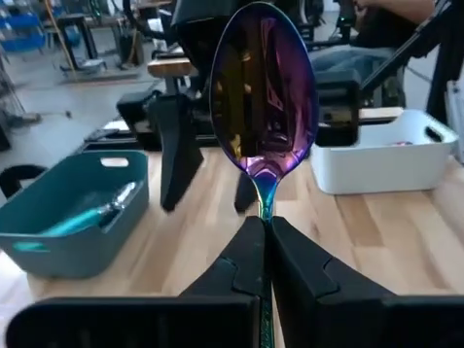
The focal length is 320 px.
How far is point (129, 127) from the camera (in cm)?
26.6
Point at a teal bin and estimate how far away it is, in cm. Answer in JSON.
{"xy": [80, 184], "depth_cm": 51.7}
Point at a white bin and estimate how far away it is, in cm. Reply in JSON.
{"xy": [378, 165], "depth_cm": 44.4}
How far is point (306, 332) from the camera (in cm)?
6.5
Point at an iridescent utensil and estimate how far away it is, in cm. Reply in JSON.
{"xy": [264, 106], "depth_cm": 10.8}
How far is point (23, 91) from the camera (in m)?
4.773
